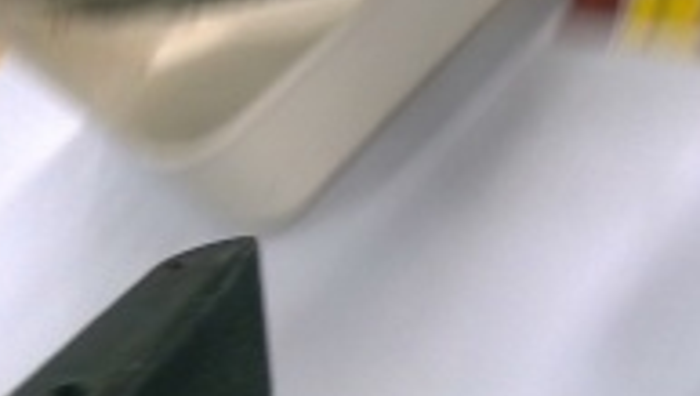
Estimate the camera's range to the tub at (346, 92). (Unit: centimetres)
24.0 centimetres
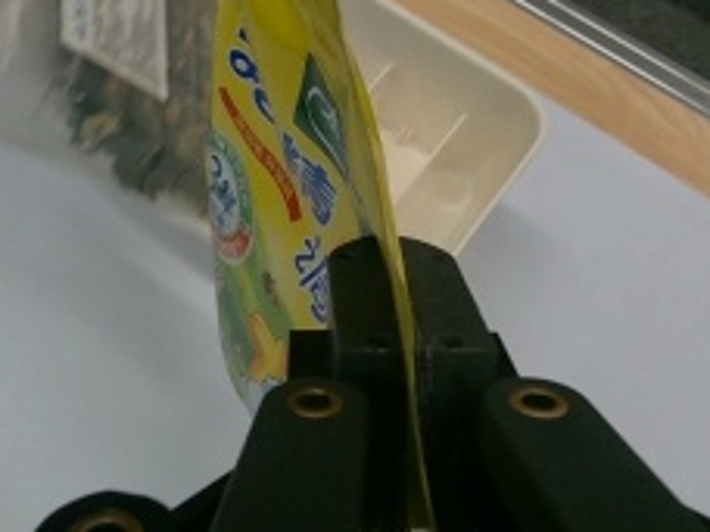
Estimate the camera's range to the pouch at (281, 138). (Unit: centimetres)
14.4 centimetres
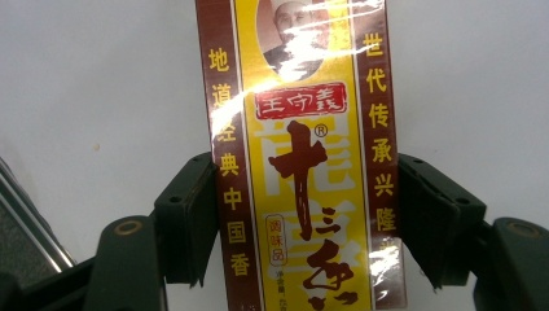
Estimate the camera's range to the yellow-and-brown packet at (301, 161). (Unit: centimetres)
7.8 centimetres
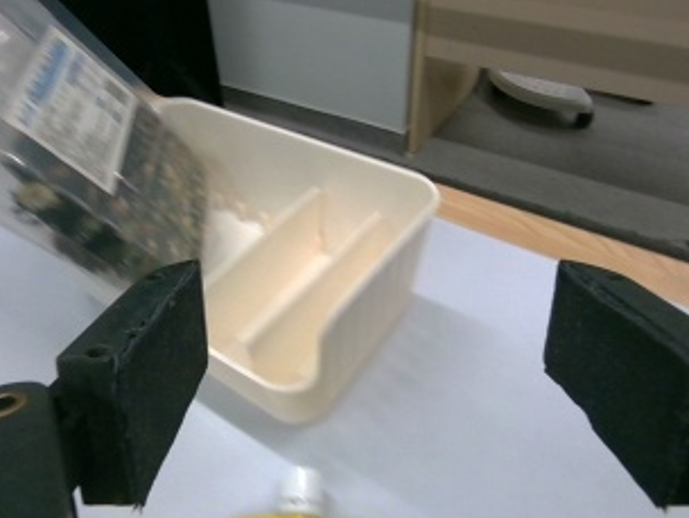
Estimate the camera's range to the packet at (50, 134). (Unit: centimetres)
23.9 centimetres
